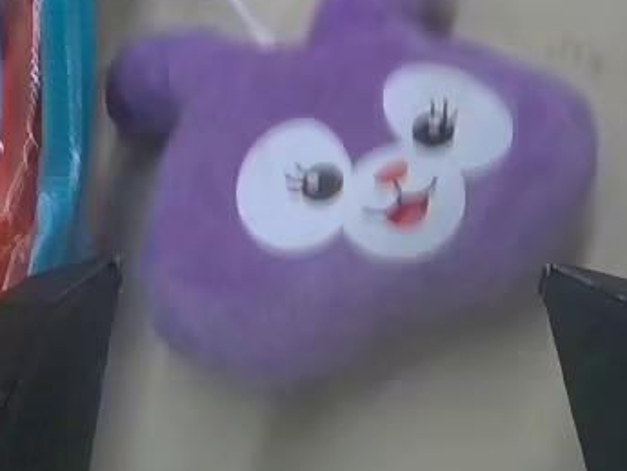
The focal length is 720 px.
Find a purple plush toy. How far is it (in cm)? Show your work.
Pixel: (364, 179)
Opposite edges: (143, 247), (541, 71)
Size in the image = sqrt((541 - 143)^2 + (247 - 71)^2) = 435 px
Real size ≈ 9.1 cm
Distance from the camera = focal length * real size / size in the image = 720 * 9.1 / 435 = 15.1 cm
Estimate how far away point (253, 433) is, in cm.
16.8
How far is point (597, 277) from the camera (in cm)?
9.3
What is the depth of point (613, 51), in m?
0.19
